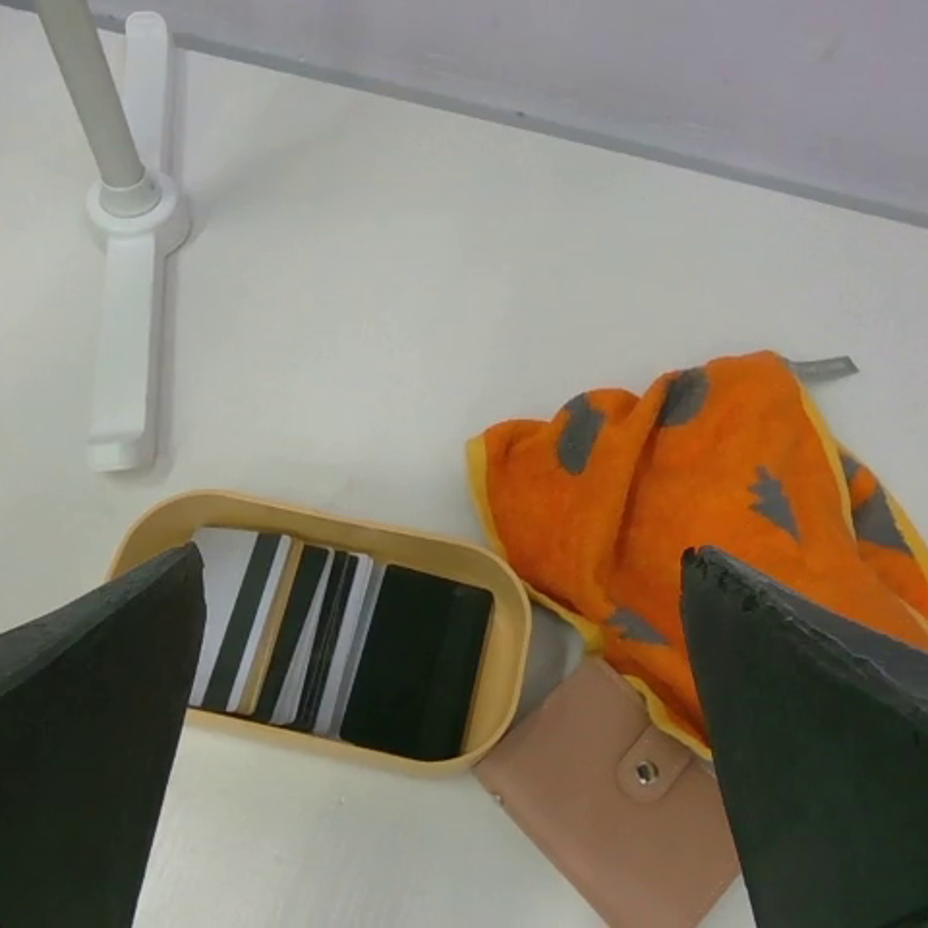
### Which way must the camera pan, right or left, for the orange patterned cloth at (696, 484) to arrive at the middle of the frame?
Right

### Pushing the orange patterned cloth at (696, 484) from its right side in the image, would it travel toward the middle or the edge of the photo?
The middle

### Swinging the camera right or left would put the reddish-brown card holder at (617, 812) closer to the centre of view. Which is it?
Right

